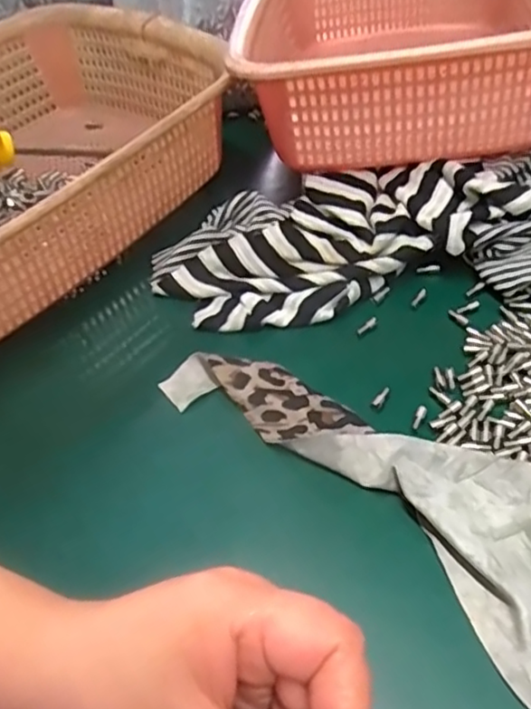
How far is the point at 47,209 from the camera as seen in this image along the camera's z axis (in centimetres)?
34.4

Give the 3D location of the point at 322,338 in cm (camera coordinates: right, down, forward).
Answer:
(3.3, -0.8, 36.3)

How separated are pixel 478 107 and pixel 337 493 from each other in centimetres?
23.8

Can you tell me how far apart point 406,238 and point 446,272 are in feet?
0.109

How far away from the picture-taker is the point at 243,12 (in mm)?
471

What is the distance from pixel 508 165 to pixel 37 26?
1.191 feet

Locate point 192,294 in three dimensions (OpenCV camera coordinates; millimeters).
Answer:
(-44, -35, 398)

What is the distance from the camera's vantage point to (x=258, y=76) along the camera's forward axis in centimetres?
37.9

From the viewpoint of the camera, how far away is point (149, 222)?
1.397ft

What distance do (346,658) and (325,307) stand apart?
0.228 m

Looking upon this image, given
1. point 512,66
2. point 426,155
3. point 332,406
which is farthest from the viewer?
point 426,155

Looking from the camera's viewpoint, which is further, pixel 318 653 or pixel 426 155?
pixel 426 155

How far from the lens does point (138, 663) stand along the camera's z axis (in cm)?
17.5

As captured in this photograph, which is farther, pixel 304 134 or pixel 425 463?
pixel 304 134

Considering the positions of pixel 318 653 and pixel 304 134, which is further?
pixel 304 134

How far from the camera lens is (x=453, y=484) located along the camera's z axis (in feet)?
0.900

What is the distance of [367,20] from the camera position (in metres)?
0.597

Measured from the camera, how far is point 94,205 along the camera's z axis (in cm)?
37.6

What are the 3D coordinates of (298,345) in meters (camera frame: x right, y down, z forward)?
(0.019, -0.004, 0.363)

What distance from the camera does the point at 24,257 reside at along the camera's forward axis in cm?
35.4

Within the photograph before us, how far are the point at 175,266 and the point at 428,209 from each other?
0.506 feet

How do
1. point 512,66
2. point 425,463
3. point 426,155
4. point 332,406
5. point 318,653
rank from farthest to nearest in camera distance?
point 426,155, point 512,66, point 332,406, point 425,463, point 318,653

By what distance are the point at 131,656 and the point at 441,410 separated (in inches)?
7.67
